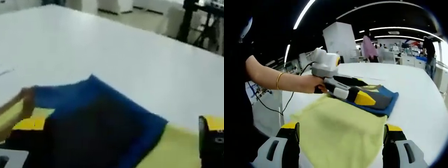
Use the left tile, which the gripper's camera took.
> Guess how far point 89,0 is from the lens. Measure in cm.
260.6
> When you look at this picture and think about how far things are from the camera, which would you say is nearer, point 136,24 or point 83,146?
point 83,146
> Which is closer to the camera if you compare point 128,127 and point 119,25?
point 128,127
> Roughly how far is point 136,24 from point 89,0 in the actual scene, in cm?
112.1
